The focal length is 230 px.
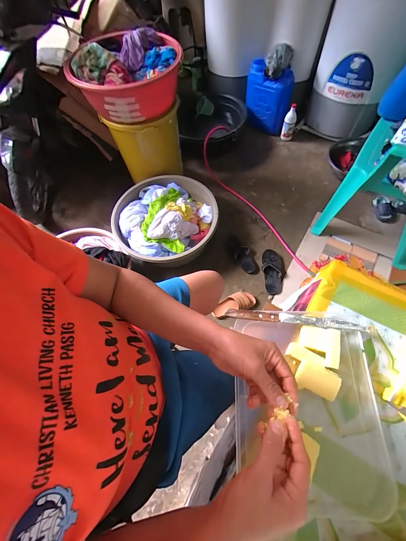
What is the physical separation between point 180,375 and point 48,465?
29.7 cm

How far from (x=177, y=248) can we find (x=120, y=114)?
2.325 ft

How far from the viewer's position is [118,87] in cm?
107.3

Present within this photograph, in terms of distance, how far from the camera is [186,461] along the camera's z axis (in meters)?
0.989

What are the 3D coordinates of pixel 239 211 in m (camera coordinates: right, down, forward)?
(0.262, -0.421, 1.629)

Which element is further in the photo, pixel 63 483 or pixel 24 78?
pixel 24 78

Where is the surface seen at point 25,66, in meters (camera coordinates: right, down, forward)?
(-0.873, -1.003, 1.124)

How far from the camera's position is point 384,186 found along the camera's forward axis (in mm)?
1041

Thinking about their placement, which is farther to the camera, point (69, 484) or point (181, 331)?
point (181, 331)

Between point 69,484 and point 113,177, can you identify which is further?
point 113,177

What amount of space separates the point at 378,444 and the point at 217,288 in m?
0.499

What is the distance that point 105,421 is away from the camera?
0.773 feet

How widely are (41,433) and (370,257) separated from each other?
1.609 meters

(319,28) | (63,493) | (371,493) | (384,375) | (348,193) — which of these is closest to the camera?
(63,493)

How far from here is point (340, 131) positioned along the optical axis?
1.794m

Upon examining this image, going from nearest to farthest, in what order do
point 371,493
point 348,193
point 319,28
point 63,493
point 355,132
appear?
1. point 63,493
2. point 371,493
3. point 348,193
4. point 319,28
5. point 355,132

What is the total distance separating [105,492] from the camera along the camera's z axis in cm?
21.9

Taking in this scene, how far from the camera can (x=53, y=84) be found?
1.286 meters

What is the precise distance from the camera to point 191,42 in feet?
6.812

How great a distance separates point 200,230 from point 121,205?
527mm

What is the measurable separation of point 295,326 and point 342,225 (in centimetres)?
123.1

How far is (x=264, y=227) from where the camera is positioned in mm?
1495

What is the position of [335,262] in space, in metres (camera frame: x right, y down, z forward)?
(0.302, -0.017, 0.523)
